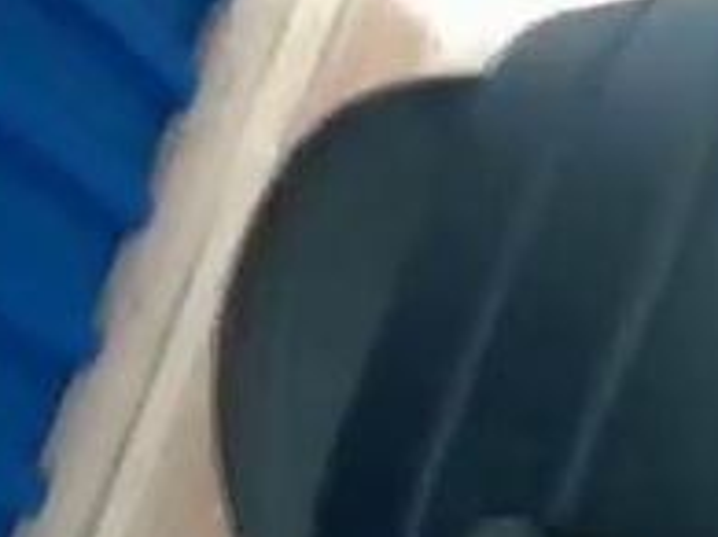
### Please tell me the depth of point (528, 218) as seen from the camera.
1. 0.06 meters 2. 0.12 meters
2

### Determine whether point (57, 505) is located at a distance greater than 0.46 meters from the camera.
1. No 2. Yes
1

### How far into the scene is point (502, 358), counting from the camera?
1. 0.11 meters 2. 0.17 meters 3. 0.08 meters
1

